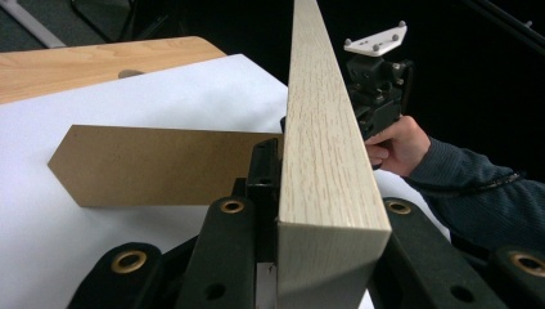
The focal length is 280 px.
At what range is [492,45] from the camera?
709 mm

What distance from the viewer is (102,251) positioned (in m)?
0.195

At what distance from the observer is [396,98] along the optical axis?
0.999 feet

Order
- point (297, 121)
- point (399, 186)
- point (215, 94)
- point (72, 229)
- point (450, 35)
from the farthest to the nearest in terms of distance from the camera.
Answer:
point (450, 35)
point (399, 186)
point (215, 94)
point (72, 229)
point (297, 121)

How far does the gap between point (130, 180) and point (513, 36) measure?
0.897m

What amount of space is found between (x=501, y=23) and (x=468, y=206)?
2.036 feet

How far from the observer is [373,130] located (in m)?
0.305

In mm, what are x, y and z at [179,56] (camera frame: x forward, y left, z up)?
(491, 165, 174)

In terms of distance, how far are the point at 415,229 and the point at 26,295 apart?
210 mm

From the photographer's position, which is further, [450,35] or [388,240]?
[450,35]

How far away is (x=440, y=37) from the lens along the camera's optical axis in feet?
2.536

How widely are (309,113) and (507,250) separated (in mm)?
62

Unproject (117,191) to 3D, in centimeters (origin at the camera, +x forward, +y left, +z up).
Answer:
(21.5, 12.0, -2.8)

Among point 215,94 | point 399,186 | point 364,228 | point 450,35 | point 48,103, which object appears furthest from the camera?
point 450,35

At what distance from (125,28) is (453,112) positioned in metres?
1.520

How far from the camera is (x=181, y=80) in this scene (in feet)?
1.328

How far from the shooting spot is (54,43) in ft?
4.134

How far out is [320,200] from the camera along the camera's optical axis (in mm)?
65

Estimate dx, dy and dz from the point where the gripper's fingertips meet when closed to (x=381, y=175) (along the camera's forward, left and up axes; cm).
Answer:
(37.8, -18.2, -2.9)

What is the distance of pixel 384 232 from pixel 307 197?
0.72 inches

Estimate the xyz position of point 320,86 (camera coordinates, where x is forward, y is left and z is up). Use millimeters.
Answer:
(112, -19, 27)

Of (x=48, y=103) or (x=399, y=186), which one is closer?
(x=48, y=103)

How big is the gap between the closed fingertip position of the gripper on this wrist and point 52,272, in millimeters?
173

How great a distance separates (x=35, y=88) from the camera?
0.959 feet

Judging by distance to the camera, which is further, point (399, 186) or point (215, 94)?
point (399, 186)

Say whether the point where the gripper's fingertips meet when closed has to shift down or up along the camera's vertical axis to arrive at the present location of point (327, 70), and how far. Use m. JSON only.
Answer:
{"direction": "up", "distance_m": 0.048}

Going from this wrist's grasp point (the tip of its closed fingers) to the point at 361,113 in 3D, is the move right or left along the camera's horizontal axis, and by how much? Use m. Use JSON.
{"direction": "right", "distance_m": 0.086}
